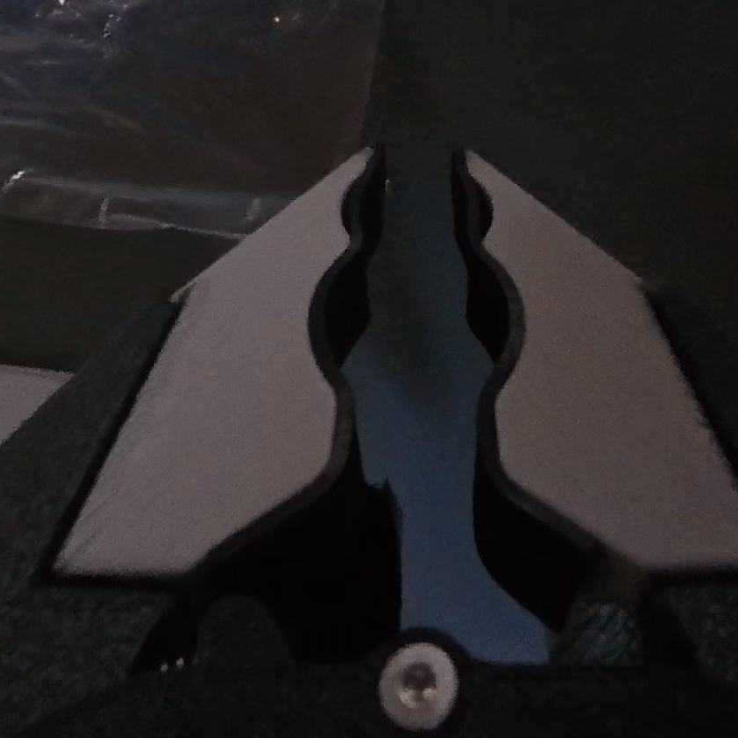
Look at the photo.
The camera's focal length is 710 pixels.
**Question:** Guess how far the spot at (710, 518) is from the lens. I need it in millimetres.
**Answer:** The spot at (710, 518) sits about 69 millimetres away.

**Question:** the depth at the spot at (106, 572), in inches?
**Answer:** It's roughly 2.8 inches from the lens.

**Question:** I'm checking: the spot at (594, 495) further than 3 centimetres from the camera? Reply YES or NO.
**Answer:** YES

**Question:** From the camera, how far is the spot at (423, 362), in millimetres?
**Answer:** It's about 157 millimetres away.

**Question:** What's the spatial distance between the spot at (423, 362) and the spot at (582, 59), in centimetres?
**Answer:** About 7.9 centimetres apart.

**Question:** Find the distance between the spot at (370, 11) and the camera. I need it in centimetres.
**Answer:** It's roughly 15.4 centimetres from the lens.

